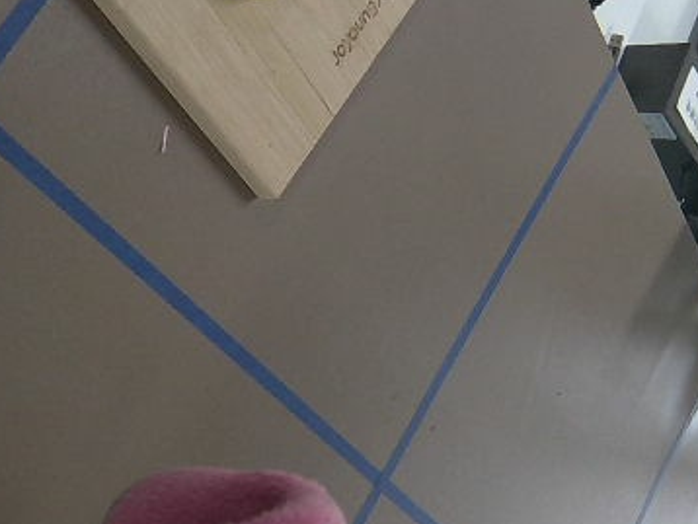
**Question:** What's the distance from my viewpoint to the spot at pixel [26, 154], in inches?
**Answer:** 16.4 inches, roughly.

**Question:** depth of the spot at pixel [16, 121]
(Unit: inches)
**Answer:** It's about 16.1 inches away.

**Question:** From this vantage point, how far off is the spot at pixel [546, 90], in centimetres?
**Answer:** It's roughly 71.5 centimetres from the lens.

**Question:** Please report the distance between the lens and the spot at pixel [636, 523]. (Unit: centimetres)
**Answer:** Somewhere near 94.1 centimetres.

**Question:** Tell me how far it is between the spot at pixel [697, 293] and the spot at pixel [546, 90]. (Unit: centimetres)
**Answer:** Roughly 35.6 centimetres.

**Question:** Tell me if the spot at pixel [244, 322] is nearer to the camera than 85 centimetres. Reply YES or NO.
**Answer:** YES

